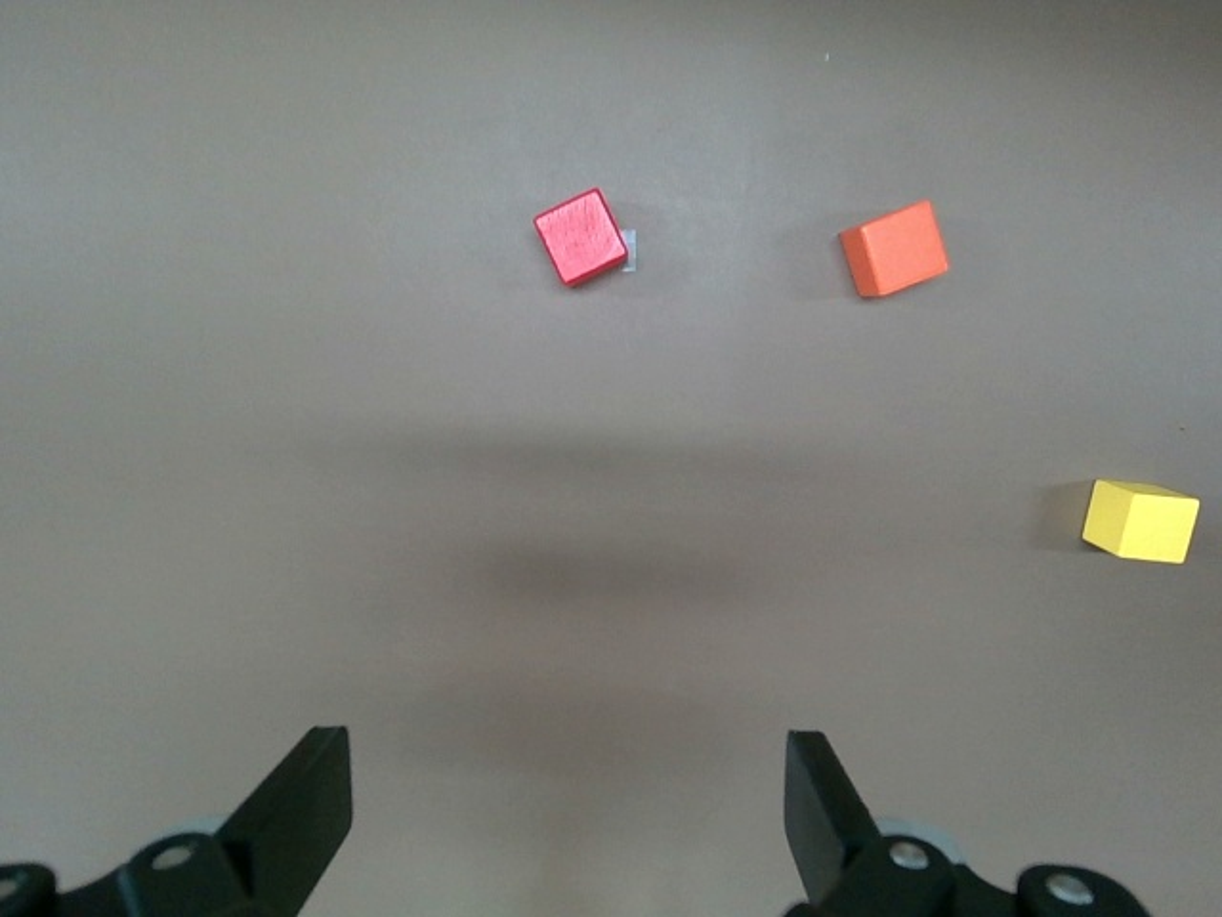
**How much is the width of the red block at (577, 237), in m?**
0.050 meters

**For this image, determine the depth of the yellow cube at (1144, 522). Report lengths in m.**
0.535 meters

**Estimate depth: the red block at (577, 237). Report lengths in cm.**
49.4 centimeters

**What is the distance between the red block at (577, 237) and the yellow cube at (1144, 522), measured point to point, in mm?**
457 millimeters

